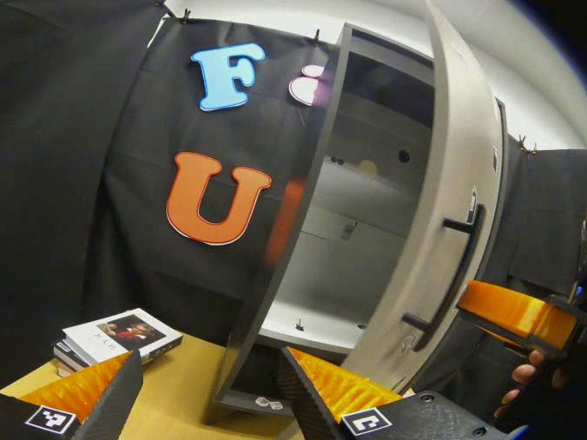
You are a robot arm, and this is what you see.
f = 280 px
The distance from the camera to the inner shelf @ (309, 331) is 437mm.
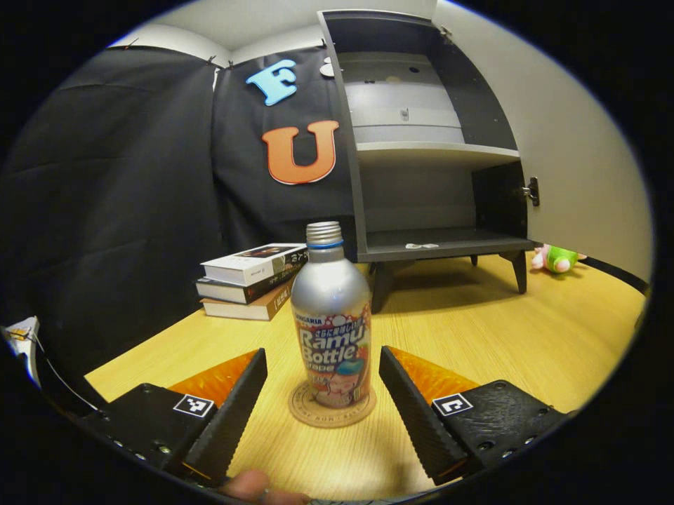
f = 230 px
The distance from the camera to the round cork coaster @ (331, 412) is 175mm.
